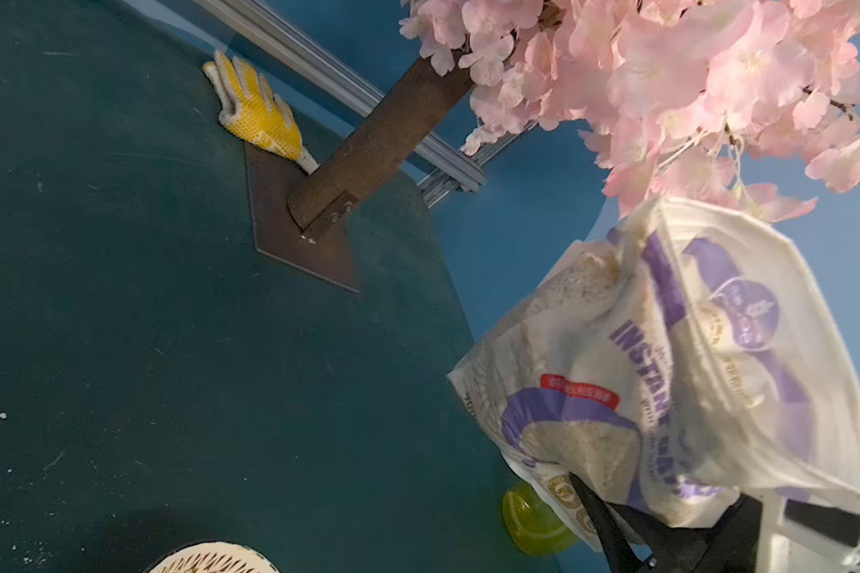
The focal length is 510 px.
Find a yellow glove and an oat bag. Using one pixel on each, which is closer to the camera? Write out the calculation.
Yellow glove: pixel (257, 115), depth ≈ 54.1 cm
Oat bag: pixel (666, 377), depth ≈ 19.3 cm
Depths: 19.3 < 54.1
Answer: oat bag
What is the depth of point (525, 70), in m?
0.395
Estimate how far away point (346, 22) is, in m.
0.620
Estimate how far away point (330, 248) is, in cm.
57.6
